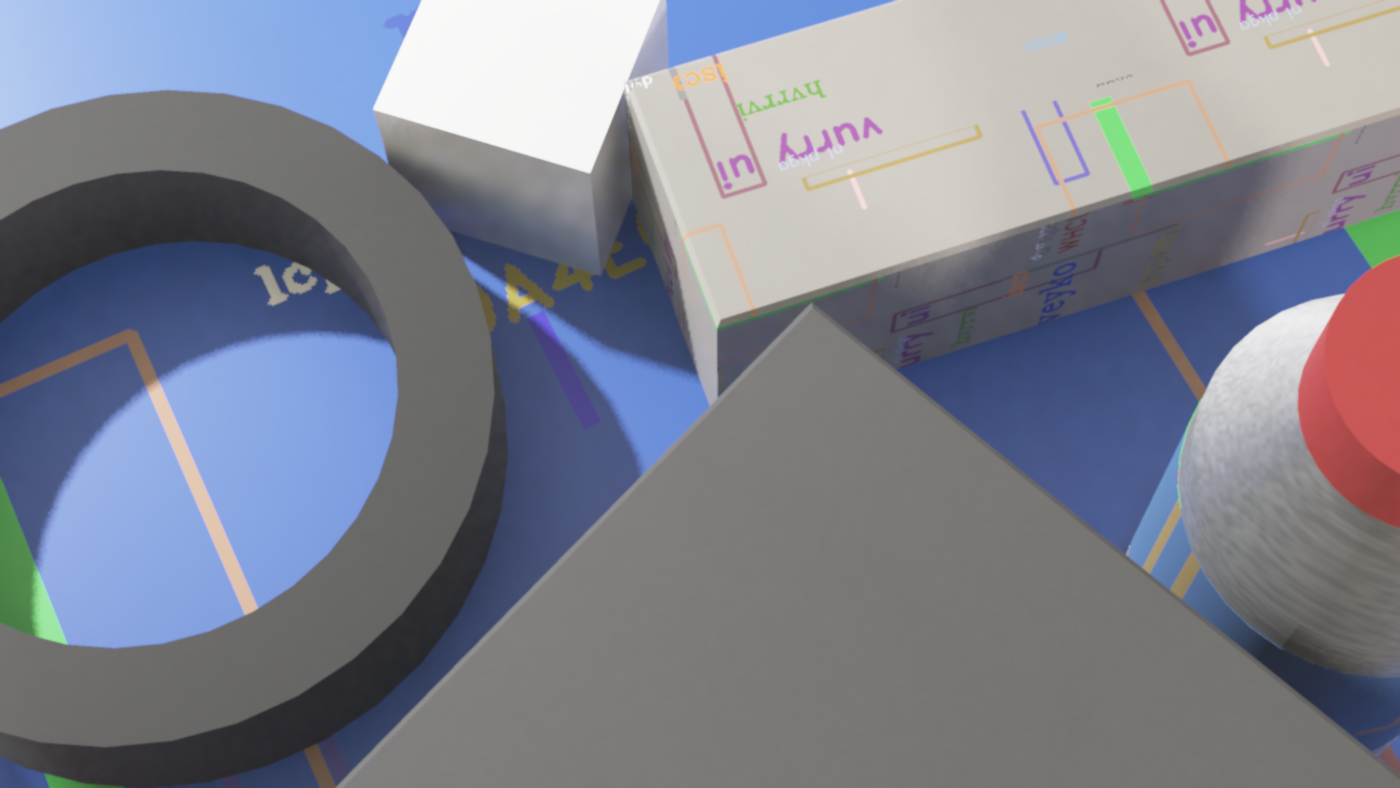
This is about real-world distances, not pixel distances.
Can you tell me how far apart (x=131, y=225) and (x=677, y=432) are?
0.093 m

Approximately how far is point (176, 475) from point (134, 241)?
0.041m

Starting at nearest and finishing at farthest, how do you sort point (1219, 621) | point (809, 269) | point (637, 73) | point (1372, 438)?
point (1372, 438) < point (1219, 621) < point (809, 269) < point (637, 73)

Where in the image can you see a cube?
(522, 118)

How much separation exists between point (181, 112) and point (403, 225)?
41mm

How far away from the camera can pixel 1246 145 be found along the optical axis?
33.6 cm

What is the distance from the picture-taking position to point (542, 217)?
35.9 centimetres

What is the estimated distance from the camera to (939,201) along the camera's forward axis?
1.092 feet

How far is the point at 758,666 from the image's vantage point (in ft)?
0.836

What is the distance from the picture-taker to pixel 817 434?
266mm

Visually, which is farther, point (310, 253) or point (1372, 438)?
point (310, 253)

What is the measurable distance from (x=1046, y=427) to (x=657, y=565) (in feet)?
0.385

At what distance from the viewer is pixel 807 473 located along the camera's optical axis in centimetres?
26.4

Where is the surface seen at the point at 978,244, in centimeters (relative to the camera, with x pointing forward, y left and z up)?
(33.1, -4.0, 2.1)

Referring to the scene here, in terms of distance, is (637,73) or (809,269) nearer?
(809,269)

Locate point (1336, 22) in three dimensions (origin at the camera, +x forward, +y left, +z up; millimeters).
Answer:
(344, -95, 56)

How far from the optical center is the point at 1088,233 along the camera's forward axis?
1.115 ft

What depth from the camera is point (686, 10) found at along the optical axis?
0.391m
